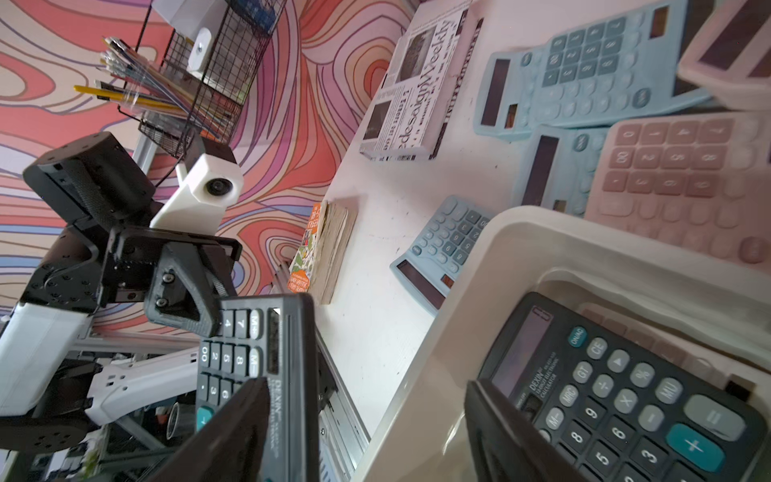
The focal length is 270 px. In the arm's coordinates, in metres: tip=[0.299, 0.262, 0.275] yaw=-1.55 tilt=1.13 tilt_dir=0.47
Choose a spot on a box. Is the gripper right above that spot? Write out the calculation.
Box: pixel (521, 233)
Going straight down, the gripper lands at: (542, 395)
Error right in the image ~ 0.034 m (as if seen from straight overhead; perspective puts the point's pixel left of the landing spot)
Error up in the image ~ 0.100 m
Image right, in the arm's axes = (cos(yaw), sin(yaw)) = (cos(-1.55), sin(-1.55)) = (0.021, -1.000)
Image up, in the arm's axes = (-sin(yaw), cos(yaw)) = (1.000, 0.021)
Move = error right * image right + error up * image up = 0.034 * (0.021, -1.000) + 0.100 * (1.000, 0.021) = (0.101, -0.032) m
New position = tip + move = (0.299, 0.262) + (0.101, -0.032) = (0.400, 0.230) m
Distance to move = sqrt(0.101**2 + (-0.032)**2) = 0.106 m
Lined up (within 0.02 m)? 0.106 >= 0.02, so no
